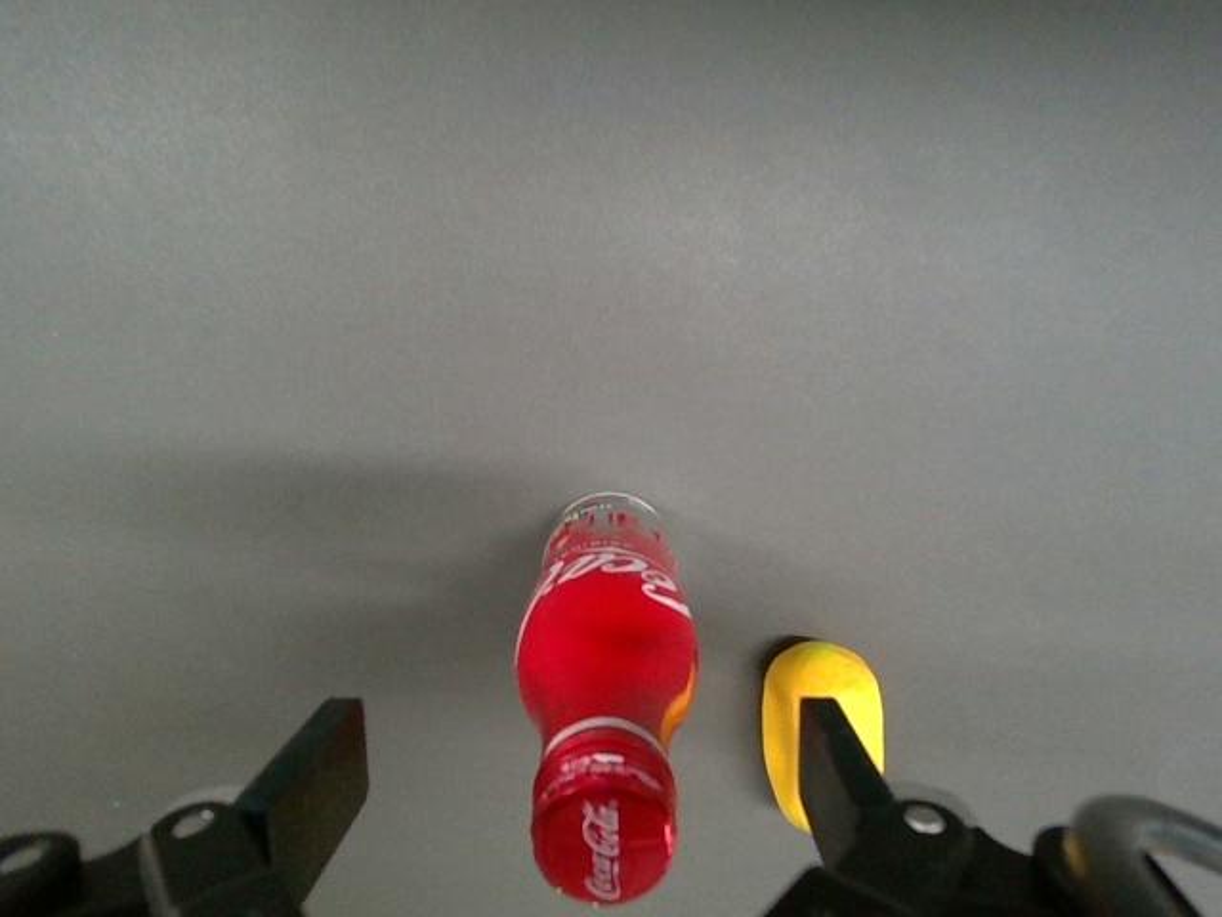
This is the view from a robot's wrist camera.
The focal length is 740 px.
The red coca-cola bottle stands 18.3 cm high.
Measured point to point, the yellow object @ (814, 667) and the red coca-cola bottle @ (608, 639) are 14.1 cm apart.
